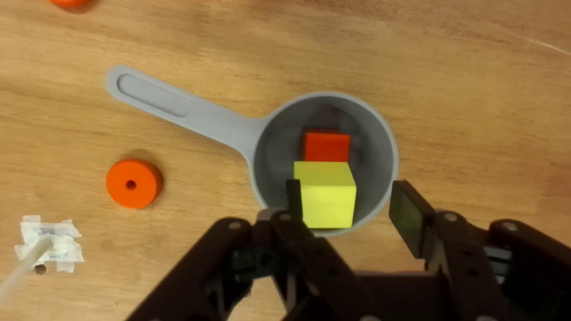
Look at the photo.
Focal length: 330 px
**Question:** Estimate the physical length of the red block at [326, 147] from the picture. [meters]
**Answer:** 0.029 meters

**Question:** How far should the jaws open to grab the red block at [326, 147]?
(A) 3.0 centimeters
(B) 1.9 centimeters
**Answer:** (B)

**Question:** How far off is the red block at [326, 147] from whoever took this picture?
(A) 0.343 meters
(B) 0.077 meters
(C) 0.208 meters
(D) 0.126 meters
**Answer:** (C)

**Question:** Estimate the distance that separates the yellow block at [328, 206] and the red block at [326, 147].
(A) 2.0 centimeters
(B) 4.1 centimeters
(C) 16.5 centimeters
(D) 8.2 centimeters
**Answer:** (B)

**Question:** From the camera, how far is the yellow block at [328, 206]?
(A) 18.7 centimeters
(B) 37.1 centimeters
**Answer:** (A)

